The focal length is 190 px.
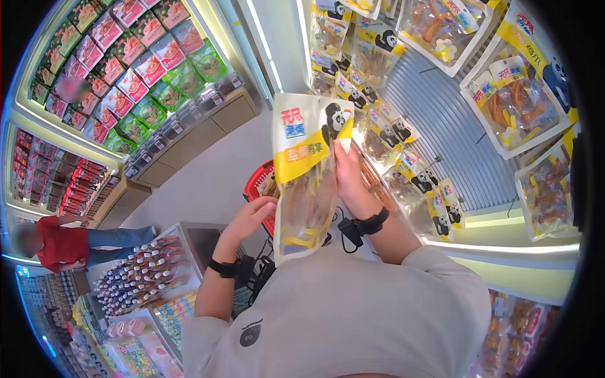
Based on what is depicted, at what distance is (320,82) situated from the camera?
0.950 meters

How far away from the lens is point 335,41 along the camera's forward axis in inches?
24.35

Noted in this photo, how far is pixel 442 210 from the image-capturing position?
1.901 feet

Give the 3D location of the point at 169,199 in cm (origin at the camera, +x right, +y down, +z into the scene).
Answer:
(-142.4, 17.0, 194.6)

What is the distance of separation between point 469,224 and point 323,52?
3.199 feet

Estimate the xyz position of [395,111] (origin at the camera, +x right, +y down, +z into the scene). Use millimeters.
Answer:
(437, -312, 692)

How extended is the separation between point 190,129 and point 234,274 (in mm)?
1393

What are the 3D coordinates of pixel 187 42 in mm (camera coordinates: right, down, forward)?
(-701, -964, 899)

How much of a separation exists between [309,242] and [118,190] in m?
2.234

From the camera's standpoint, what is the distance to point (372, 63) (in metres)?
0.581

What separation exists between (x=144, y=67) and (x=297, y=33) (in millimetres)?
1022

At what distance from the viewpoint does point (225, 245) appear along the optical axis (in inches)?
15.24

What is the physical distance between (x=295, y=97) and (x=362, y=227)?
28.8cm

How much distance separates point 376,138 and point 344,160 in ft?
1.724

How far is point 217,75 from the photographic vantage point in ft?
4.125

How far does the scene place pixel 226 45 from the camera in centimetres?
126.9

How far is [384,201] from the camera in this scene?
91.1 cm

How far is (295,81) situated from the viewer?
1.186 metres
